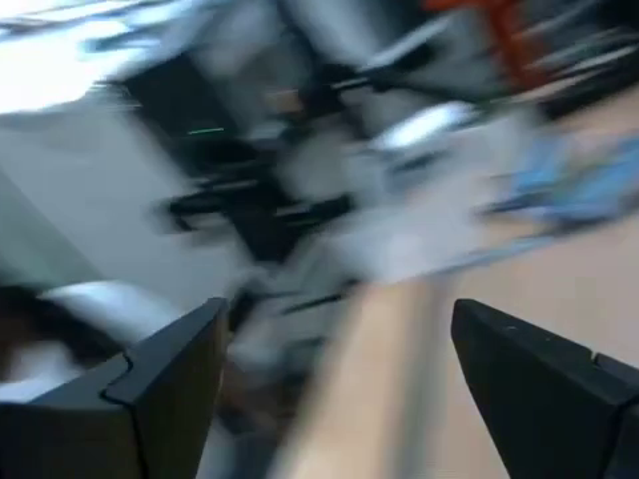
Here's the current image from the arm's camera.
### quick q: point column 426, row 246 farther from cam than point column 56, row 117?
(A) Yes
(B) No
(B)

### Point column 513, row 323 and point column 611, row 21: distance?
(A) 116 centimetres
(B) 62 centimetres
(B)

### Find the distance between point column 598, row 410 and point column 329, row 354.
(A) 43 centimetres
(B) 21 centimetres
(A)

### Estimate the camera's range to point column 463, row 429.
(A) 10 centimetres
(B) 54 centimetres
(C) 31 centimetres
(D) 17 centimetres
(C)

